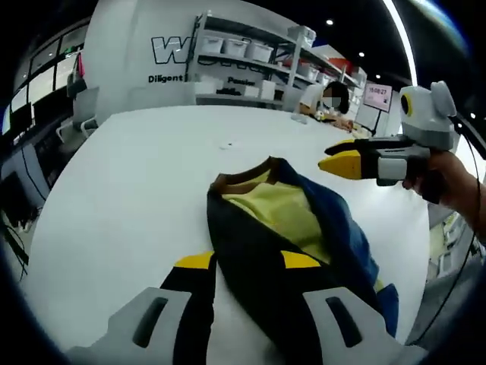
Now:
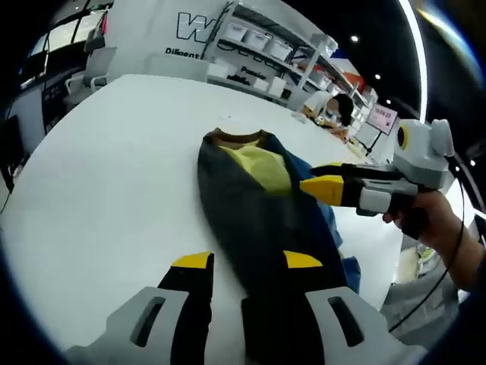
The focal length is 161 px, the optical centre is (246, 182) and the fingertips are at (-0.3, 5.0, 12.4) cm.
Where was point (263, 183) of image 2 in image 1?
[289, 237]
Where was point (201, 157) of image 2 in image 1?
[211, 219]
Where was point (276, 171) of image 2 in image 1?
[301, 218]
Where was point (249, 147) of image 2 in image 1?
[262, 187]
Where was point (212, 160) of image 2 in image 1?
[222, 220]
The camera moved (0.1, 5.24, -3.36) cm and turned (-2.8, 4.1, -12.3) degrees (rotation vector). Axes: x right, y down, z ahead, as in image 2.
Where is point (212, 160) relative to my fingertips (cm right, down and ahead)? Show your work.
Same point in image 1: (222, 220)
Lens distortion: small
Corrected for the turn = (222, 220) rotated by (2.8, -4.1, 12.3) degrees = (204, 205)
Shift in y = 205 - 160 = 45 px
Pixels from centre = 205 - 182 = 23 px
Depth = (focal length * move down - pixels from centre * move ahead) / shift = (161 * 5.24 - 23 * (-3.36)) / 45 = (843.64 - (-77.28)) / 45 = 920.92 / 45 = 20.5 cm
Right of the camera: about -4.5 cm
Down from the camera: about -2.8 cm
From the fingertips = (right, down, depth) - fingertips = (-4.5, -2.8, 20.5) - (-0.3, 5.0, 12.4) = (-4.2, -7.8, 8.1) cm
Is that point where the fingertips would close? no
